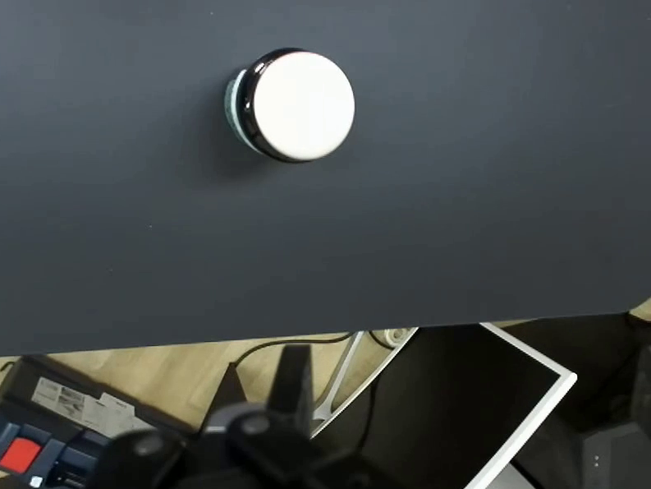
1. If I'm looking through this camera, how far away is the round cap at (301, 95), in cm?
31.4 centimetres
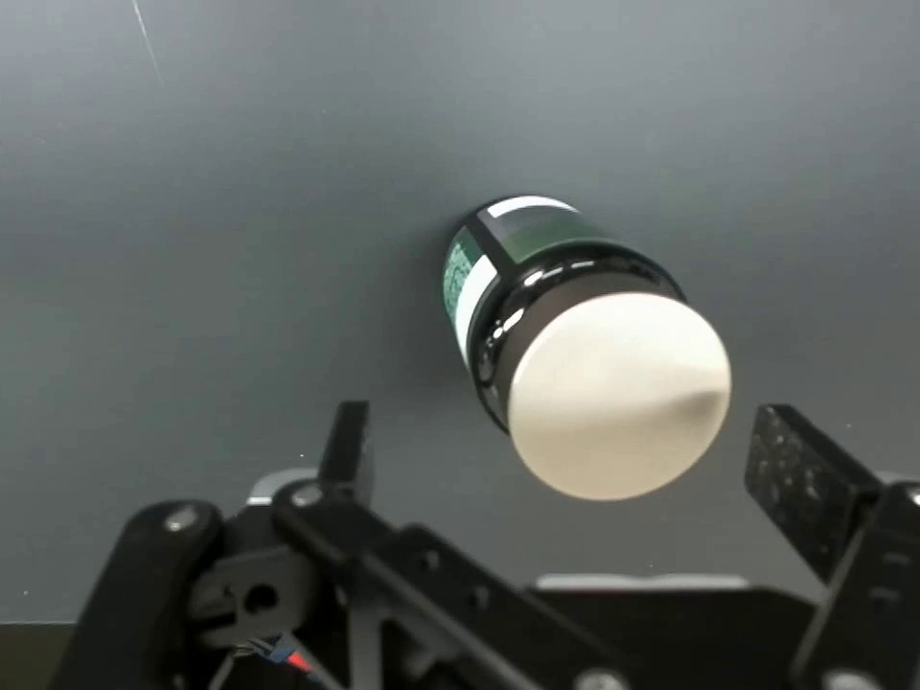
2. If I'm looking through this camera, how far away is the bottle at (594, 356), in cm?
16.1 centimetres
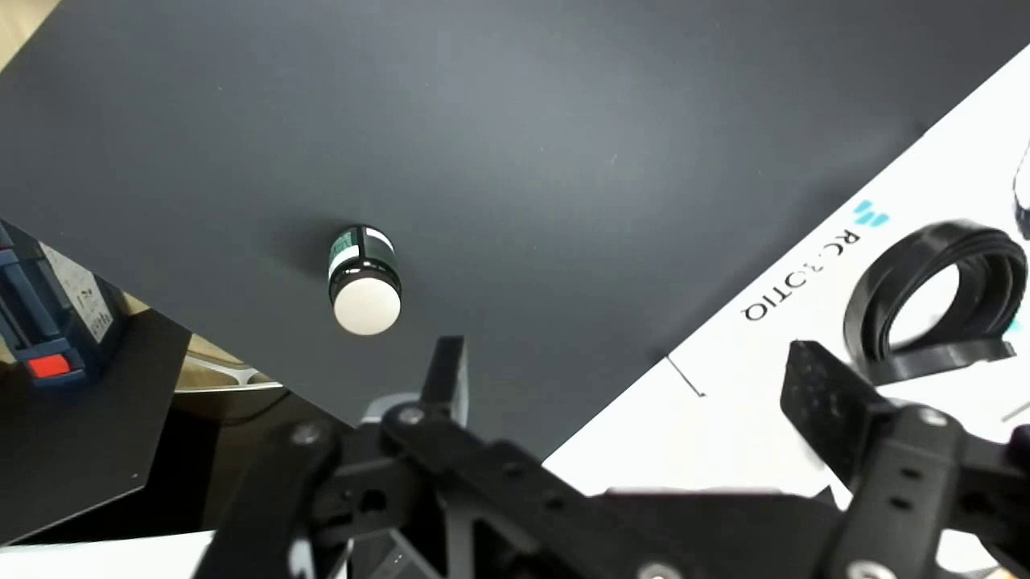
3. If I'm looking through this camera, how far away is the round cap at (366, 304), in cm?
49.6 centimetres
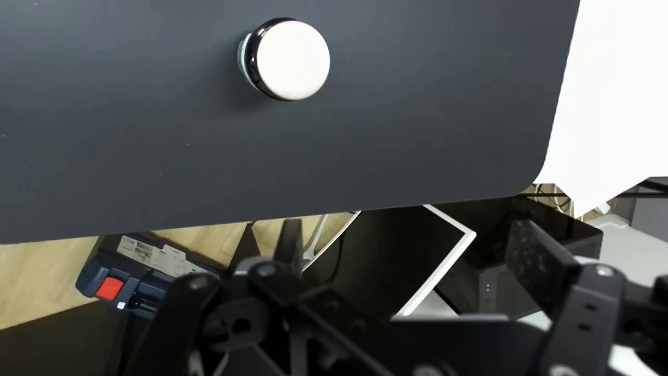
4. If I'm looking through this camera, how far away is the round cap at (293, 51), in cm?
27.4 centimetres
